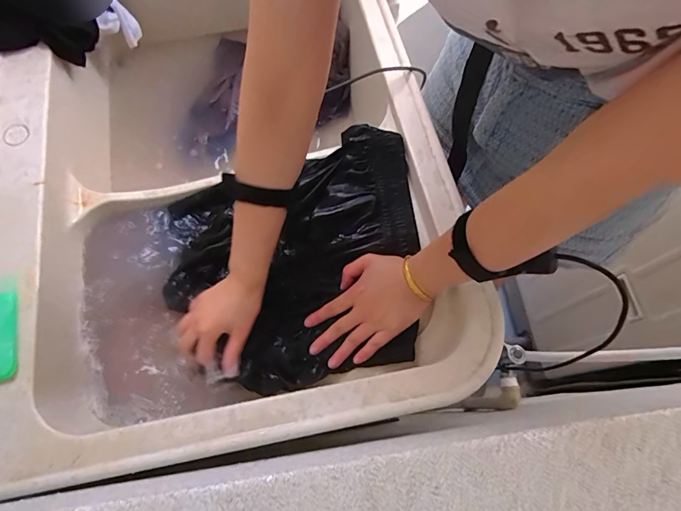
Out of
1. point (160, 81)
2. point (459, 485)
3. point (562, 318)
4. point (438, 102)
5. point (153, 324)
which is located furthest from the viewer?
point (562, 318)

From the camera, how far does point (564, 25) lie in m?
0.216

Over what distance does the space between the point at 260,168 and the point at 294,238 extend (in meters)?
0.159

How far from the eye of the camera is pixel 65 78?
1.937 feet

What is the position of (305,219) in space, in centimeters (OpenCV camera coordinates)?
(-5.0, -4.8, 53.6)

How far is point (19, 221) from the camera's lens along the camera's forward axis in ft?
1.506

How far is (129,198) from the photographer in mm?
552

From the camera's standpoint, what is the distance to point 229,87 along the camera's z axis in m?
0.765

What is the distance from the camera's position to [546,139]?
43.4 cm

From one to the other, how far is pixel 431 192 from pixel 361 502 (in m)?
0.372

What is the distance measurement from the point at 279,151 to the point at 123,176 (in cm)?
44.1

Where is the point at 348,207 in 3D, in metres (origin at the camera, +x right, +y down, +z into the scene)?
(0.009, -0.064, 0.529)

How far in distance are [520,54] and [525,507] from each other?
0.983 feet

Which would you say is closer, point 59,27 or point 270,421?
point 270,421

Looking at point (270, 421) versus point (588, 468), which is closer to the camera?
point (588, 468)

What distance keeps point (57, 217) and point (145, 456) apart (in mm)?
333

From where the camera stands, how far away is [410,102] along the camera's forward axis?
0.565m

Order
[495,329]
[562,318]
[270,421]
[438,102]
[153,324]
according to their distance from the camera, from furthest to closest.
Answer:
[562,318]
[438,102]
[153,324]
[495,329]
[270,421]

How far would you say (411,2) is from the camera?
1076 mm

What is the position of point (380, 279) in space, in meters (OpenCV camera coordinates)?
(0.046, 0.029, 0.472)

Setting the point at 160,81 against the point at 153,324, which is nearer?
the point at 153,324

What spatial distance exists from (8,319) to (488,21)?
1.721 ft

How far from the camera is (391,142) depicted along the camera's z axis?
21.15 inches
